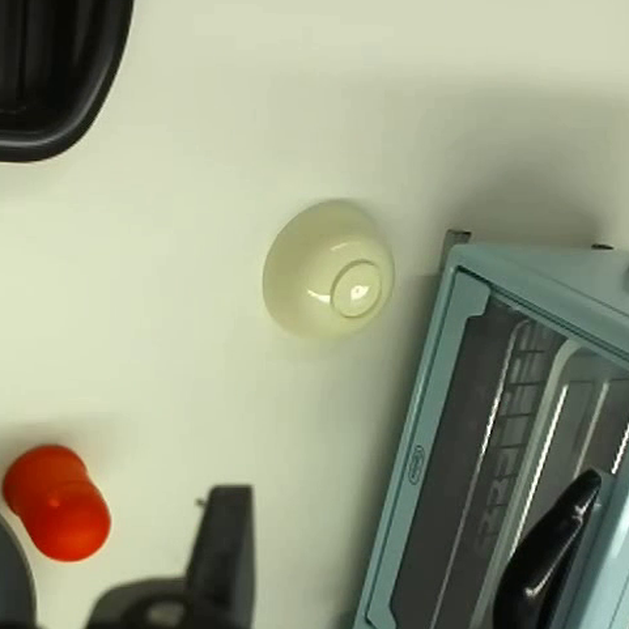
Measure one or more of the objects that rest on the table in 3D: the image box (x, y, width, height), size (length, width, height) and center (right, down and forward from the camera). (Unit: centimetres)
red toy: [3, 445, 107, 116], [3.8, 3.3, 6.3], [-13.5, 9.4, 48.9] cm
white bowl: [263, 200, 131, 137], [7.1, 6.3, 2.9], [0.5, -2.4, 54.4] cm

